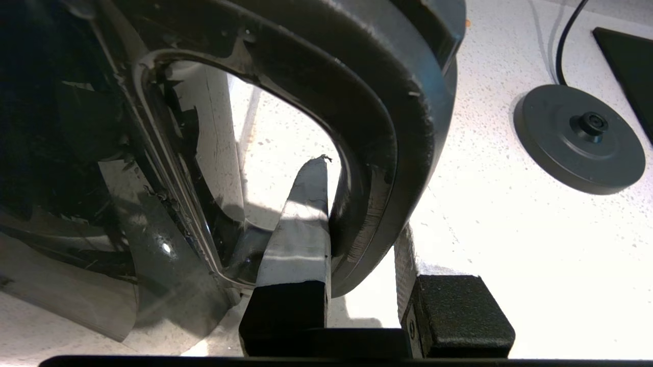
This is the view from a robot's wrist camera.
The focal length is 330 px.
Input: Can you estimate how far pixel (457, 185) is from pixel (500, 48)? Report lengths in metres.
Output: About 0.251 m, straight-line.
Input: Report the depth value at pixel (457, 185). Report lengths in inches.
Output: It's about 12.5 in away.
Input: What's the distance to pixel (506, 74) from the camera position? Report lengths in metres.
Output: Looks like 0.419 m.
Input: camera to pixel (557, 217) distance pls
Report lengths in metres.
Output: Somewhere near 0.319 m.
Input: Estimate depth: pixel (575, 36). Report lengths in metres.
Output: 0.489 m or so.
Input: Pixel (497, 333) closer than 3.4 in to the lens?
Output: Yes.
